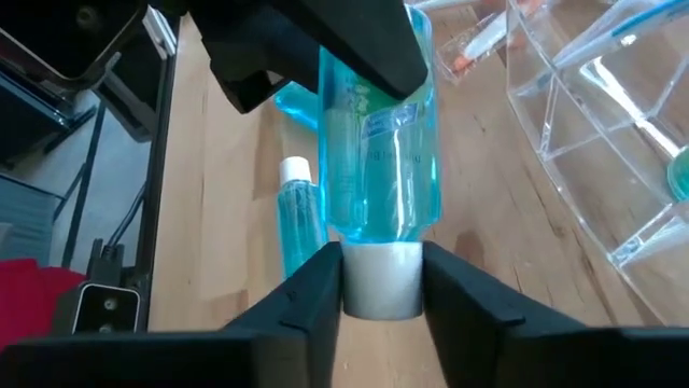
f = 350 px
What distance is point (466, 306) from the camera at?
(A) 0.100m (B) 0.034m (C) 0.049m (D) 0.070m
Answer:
D
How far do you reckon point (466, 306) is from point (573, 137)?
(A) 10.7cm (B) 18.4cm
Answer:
B
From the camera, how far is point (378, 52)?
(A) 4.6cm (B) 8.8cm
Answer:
B
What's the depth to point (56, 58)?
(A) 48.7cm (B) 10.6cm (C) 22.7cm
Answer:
B
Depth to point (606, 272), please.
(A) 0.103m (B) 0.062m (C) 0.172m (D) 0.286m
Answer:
C
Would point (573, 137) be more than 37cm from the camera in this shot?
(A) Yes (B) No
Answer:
B
